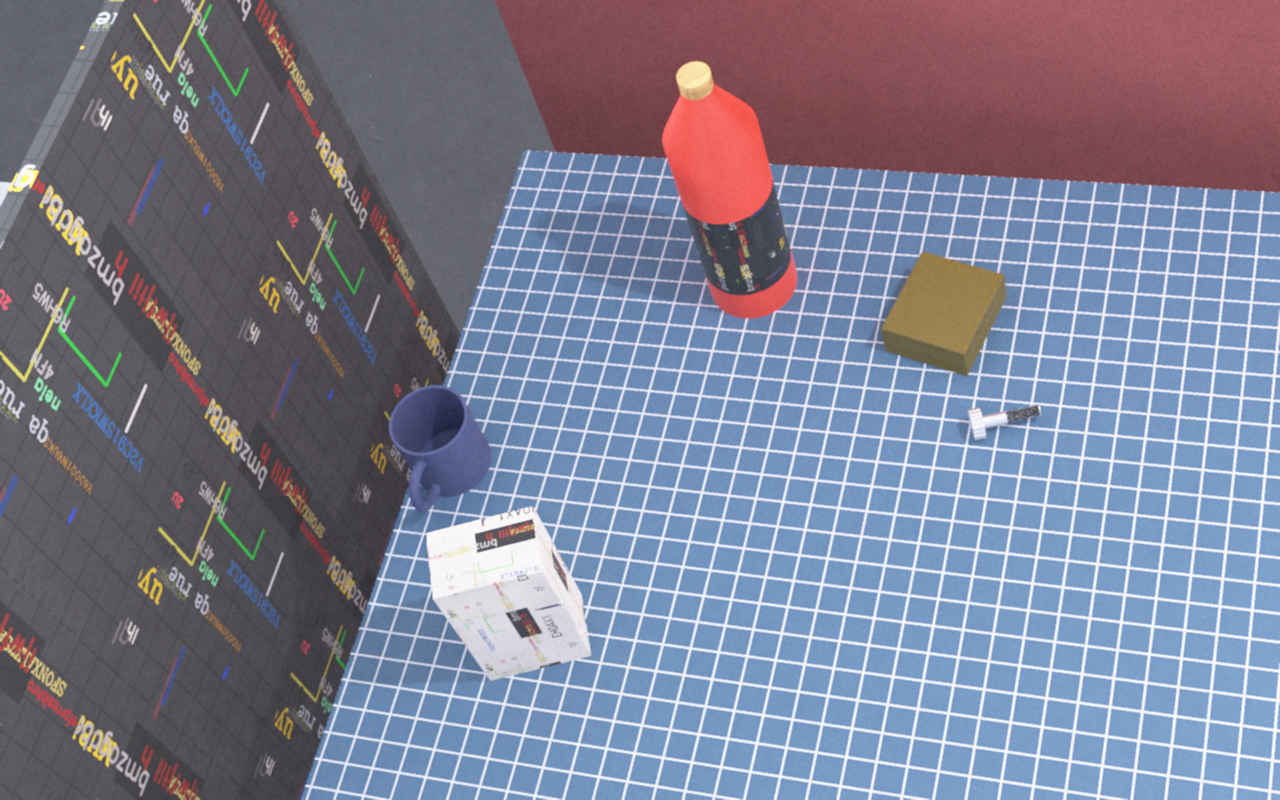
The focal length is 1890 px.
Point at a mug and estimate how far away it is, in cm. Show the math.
Pixel: (432, 430)
Endpoints: (411, 392), (460, 494)
Size in pixels = sqrt((460 - 411)**2 + (494 - 392)**2) = 113 px
True size ~ 10.9 cm
Depth = focal length * true size / size in pixels = 1890 * 10.9 / 113 = 182.3 cm
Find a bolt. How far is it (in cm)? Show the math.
Pixel: (998, 418)
Endpoints: (971, 424), (1040, 411)
Size in pixels = sqrt((1040 - 971)**2 + (424 - 411)**2) = 70 px
True size ~ 6.5 cm
Depth = focal length * true size / size in pixels = 1890 * 6.5 / 70 = 175.5 cm
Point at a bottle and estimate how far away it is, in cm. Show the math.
Pixel: (729, 197)
Endpoints: (682, 203), (771, 175)
Size in pixels = sqrt((771 - 682)**2 + (203 - 175)**2) = 93 px
True size ~ 8.5 cm
Depth = focal length * true size / size in pixels = 1890 * 8.5 / 93 = 172.7 cm
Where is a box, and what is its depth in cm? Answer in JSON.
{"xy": [508, 593], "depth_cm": 159.0}
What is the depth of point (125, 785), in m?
1.809
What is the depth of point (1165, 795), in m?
1.527
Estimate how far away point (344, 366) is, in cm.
215.9
